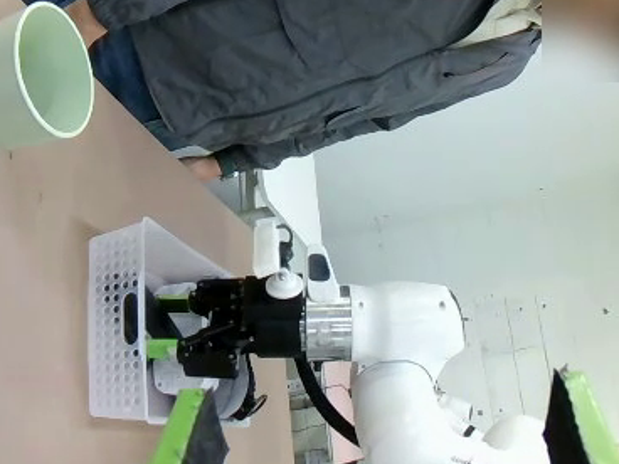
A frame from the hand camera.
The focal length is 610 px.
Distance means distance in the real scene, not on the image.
<question>Measure the straight-line distance from point column 254, row 14 to point column 365, row 202.</question>
<answer>roughly 129.3 in</answer>
<question>quick q: point column 206, row 110 under 19 in from the cam?</question>
<answer>no</answer>
<question>Give the 3D distance separating point column 369, row 325 and point column 194, row 288.</question>
<answer>Somewhere around 8.0 in.</answer>
<question>Depth reading at point column 431, row 271?</question>
<answer>I'd estimate 148.3 in.</answer>
<question>Can you estimate how far point column 89, row 0 is from point column 431, row 271?</question>
<answer>Around 131.0 in, point to point.</answer>
